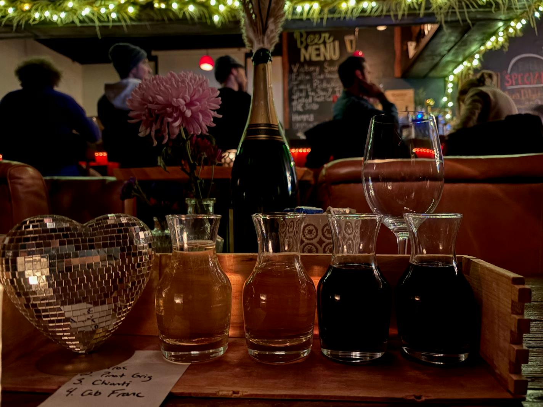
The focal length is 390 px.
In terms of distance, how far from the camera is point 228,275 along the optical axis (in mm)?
554

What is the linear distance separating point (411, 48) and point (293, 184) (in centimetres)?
431

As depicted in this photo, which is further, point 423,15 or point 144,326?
point 423,15

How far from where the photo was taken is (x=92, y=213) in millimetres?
2250

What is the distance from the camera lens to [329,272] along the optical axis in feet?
1.55

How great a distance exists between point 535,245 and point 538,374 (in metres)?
1.18

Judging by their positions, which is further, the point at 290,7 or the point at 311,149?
the point at 290,7

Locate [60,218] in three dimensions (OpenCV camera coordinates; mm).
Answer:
(-250, 18, 466)

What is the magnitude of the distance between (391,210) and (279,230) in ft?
0.67

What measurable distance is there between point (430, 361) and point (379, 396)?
102 millimetres

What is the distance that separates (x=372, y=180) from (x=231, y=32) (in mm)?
2848

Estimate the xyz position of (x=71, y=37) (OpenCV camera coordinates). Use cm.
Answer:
(-162, -134, 317)

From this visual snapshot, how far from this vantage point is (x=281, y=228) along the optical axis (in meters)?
0.46

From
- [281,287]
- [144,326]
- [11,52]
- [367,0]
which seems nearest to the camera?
[281,287]

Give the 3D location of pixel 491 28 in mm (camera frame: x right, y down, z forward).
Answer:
(1841, -1470, 3289)

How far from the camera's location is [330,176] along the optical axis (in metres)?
1.36

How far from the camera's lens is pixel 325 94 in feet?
15.0

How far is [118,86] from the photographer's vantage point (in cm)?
260

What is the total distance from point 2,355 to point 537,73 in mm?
5187

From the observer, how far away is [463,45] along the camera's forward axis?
12.4 ft

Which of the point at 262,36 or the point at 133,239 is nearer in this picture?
the point at 133,239

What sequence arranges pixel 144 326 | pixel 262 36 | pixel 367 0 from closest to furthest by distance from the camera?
pixel 144 326, pixel 262 36, pixel 367 0

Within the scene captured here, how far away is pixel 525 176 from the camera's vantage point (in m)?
1.35
